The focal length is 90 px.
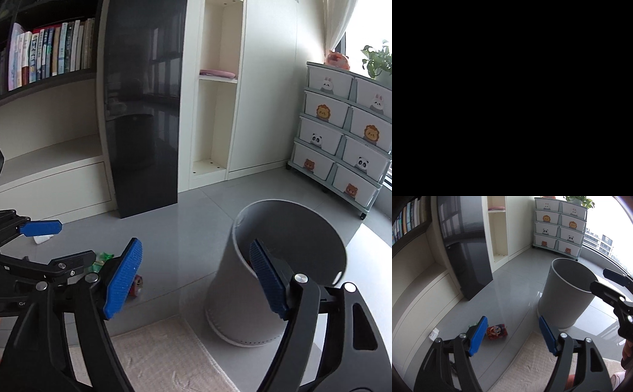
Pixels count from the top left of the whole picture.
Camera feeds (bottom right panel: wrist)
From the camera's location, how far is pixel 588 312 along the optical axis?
1.514ft

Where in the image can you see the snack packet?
[497,331]

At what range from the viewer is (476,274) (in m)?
0.542

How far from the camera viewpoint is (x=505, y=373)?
0.282 metres

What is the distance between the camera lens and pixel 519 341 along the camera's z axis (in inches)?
15.41

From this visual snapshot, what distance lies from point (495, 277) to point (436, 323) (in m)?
0.564

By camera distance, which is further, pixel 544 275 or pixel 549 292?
pixel 544 275

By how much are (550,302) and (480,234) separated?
0.501 meters

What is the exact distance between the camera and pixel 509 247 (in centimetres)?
81.2

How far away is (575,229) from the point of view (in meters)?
0.677

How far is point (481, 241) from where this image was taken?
0.453 metres

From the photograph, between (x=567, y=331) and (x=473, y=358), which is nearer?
(x=473, y=358)

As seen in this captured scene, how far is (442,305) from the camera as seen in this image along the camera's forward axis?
0.449 m

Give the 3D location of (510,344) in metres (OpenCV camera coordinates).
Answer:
(-0.013, 0.232, 0.383)

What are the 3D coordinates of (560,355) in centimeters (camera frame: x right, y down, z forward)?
(3.5, 4.5, 5.1)

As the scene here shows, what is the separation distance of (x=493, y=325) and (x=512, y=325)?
0.098 metres

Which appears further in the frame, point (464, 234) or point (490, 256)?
point (490, 256)

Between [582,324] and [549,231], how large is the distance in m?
1.059
